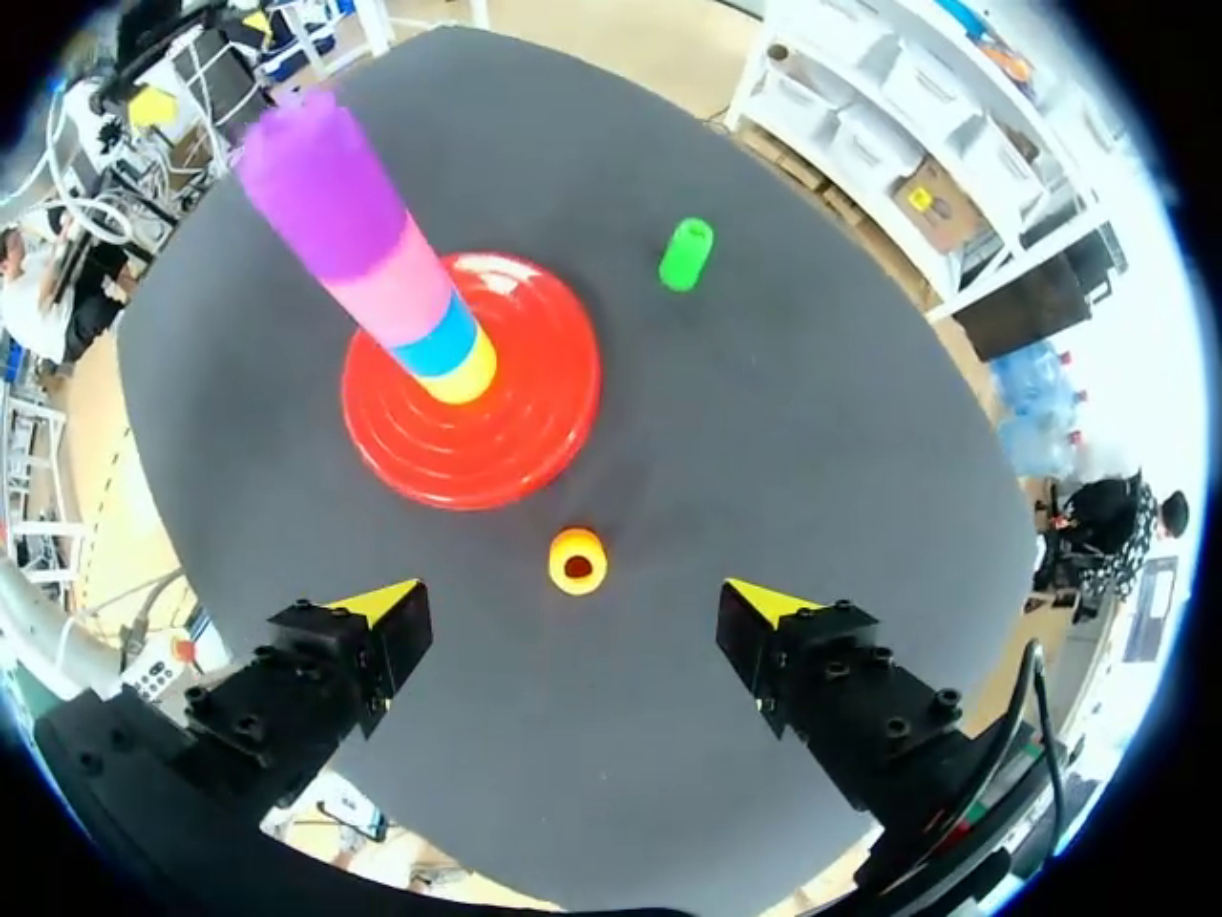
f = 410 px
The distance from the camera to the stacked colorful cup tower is 10.1 cm.
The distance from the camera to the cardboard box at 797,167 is 106.4 cm.
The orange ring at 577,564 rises 5.4 cm from the table.
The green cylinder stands 5.0 cm high.
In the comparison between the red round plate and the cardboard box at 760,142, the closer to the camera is the red round plate.
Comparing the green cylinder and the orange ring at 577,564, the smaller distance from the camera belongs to the orange ring.
